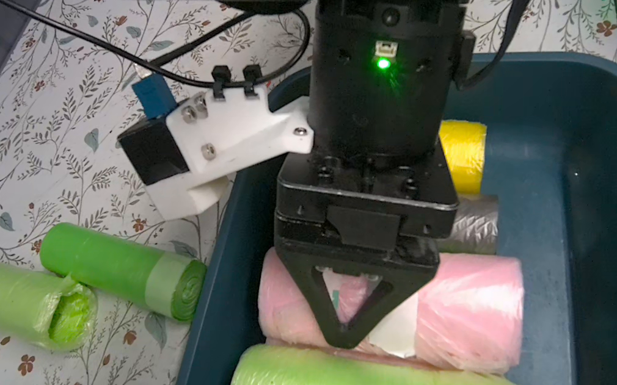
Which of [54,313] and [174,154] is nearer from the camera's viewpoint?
[174,154]

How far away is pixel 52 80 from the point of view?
20.17 inches

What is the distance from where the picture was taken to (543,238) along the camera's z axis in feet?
0.912

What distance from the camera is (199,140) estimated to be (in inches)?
7.17

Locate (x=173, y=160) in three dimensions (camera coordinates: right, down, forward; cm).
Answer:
(-6.0, -1.3, 18.3)

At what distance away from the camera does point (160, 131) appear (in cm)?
17.9

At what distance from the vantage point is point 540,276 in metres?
0.268

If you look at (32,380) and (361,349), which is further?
(32,380)

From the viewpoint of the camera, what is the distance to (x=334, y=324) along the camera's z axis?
0.200 meters

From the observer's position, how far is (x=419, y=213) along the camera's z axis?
0.467 feet

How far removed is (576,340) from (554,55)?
164 mm

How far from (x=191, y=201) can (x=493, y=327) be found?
148mm

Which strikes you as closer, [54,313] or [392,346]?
[392,346]

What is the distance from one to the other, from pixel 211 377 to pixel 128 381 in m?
0.108

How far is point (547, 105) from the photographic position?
0.280 meters

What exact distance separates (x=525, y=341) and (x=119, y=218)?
1.140 ft

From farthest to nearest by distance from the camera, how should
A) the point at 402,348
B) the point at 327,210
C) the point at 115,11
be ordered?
the point at 115,11 > the point at 402,348 > the point at 327,210

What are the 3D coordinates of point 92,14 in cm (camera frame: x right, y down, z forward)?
(-28.7, -22.1, 55.4)

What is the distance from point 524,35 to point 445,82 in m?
0.263

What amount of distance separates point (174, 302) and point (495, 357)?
213 mm

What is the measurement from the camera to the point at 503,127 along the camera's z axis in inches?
11.97

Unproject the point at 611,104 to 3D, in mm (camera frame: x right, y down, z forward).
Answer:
(184, -50, 251)

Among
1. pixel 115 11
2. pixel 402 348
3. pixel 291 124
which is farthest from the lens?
pixel 115 11
